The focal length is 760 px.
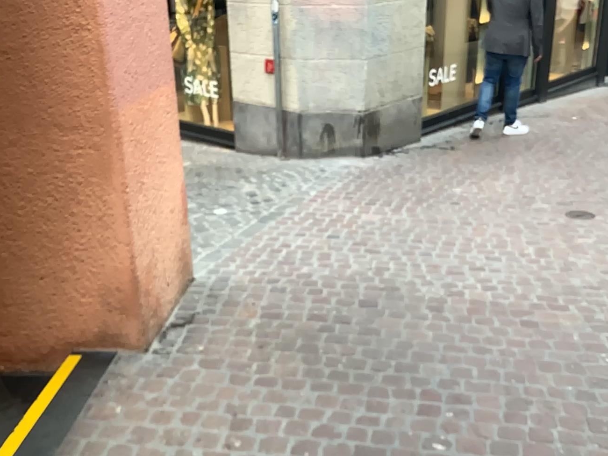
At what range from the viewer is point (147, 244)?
3.29 metres

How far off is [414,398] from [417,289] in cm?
112

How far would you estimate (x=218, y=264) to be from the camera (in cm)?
422

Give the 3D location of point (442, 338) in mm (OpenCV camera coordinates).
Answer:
(609, 487, 3318)

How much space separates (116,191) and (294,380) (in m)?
1.02

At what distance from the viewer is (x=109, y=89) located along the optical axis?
283cm

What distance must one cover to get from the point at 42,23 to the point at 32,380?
1444mm

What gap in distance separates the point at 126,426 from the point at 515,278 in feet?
7.49

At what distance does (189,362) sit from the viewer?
308cm

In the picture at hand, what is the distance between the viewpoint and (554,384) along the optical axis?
9.61ft

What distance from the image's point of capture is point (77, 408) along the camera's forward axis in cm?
271

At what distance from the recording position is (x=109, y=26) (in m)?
2.78

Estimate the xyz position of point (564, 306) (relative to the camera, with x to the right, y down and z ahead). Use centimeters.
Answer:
(127, 38, 366)

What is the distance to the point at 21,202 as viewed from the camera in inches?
118

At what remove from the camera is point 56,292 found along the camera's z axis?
3.13 m

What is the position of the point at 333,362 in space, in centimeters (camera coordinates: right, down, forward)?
(12, 55, 309)
